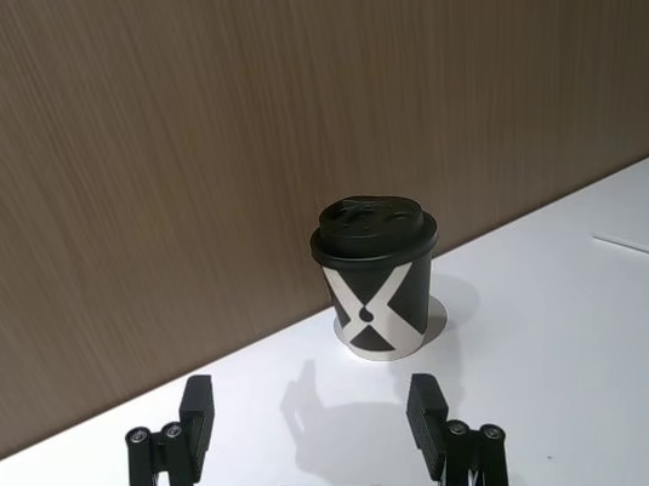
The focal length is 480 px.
width of the lidded paper coffee cup near (374, 284)? Roughly is fine.

approximately 7 cm

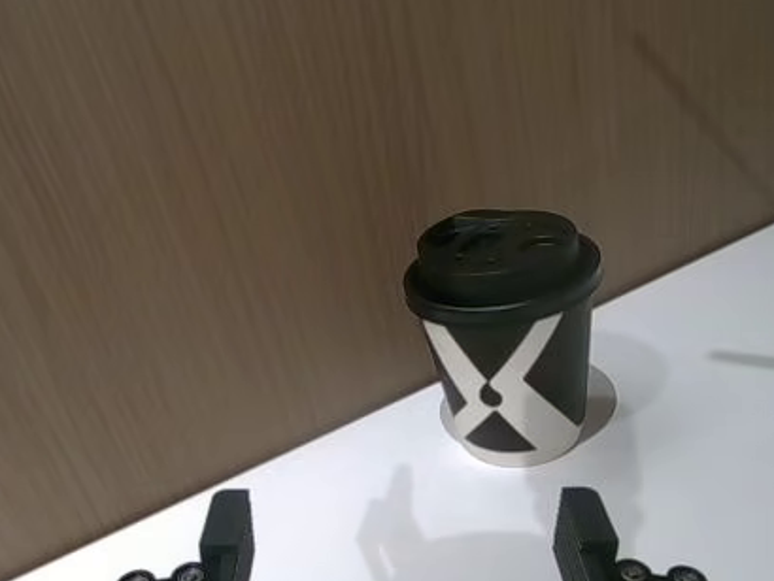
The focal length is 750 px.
width of the cup near (506, 348)? Roughly is fine.

approximately 7 cm

